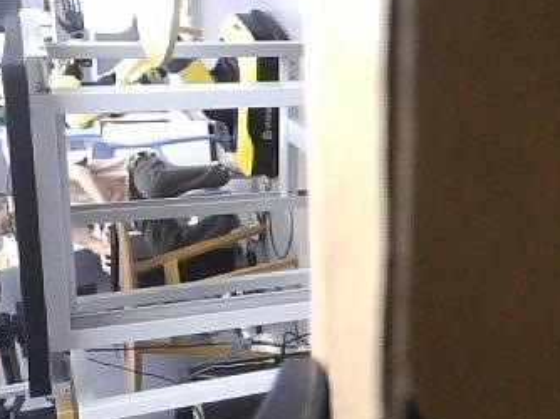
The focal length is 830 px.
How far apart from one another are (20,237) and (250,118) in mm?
1666

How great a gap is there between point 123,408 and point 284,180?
54.62 inches

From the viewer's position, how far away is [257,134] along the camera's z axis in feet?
11.030

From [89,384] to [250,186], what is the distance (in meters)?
1.538

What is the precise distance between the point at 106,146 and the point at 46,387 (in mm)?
1980

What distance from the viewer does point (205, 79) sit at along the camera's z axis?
3.475 meters

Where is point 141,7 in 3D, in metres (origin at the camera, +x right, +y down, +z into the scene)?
(-0.384, -0.565, 2.340)

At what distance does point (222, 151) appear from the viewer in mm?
3728

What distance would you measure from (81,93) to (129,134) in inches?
78.30

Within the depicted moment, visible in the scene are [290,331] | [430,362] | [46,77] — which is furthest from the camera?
[290,331]

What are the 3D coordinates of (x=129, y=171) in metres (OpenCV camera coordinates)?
(-0.639, -0.162, 3.598)

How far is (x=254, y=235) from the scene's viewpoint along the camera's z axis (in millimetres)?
3682

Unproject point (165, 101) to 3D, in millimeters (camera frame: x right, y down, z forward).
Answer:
(-262, -249, 1919)

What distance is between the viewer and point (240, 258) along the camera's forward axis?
382.2 centimetres

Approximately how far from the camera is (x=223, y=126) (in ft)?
12.140

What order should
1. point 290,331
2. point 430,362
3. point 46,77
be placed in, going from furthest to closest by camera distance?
point 290,331 → point 46,77 → point 430,362

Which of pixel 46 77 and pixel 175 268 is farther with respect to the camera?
pixel 175 268

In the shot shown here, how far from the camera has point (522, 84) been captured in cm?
9.0

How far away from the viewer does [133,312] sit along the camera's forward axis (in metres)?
2.061

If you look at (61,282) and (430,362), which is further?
(61,282)

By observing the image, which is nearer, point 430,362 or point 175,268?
point 430,362

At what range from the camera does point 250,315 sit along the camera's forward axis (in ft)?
6.724

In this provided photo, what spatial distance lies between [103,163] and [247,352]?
3.490 feet
